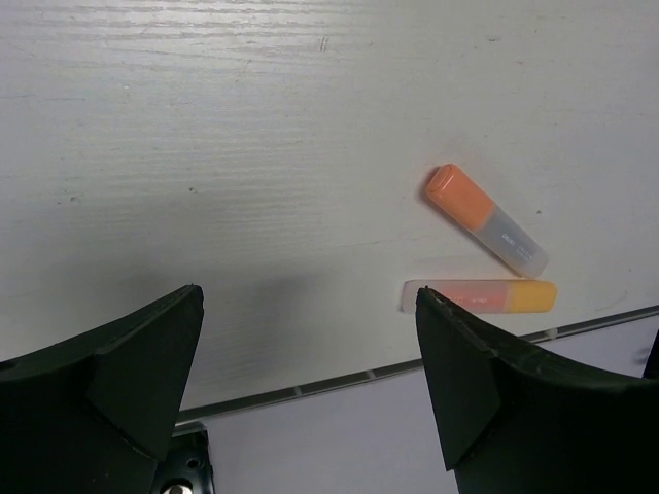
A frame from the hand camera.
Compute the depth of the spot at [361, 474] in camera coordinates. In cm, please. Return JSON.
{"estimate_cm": 30.8}

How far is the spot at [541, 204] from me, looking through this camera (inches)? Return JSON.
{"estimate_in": 11.0}

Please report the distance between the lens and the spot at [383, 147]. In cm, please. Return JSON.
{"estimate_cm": 23.0}

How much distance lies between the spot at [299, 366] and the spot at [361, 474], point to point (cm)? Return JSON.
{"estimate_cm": 11.7}

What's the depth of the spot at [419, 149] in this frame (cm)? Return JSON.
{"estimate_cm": 23.8}

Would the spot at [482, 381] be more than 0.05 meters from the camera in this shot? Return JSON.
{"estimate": true}

